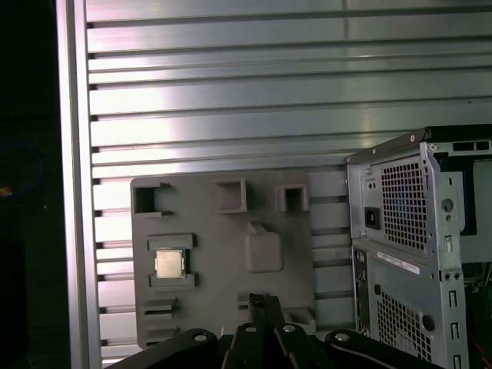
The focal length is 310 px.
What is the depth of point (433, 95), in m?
0.393
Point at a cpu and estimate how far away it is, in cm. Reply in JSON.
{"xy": [170, 264], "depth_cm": 35.7}
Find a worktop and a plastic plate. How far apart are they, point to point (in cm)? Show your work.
Worktop: pixel (231, 115), depth ≈ 38.5 cm
Plastic plate: pixel (216, 246), depth ≈ 37.3 cm
Offset across the image ≈ 16.4 cm
Depth offset = 38.5 − 37.3 = 1.2 cm
Total distance = √(offset across the image² + depth offset²) = √(16.4² + 1.2²) = 16.4 cm
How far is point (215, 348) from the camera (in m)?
0.104
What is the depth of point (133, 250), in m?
0.370
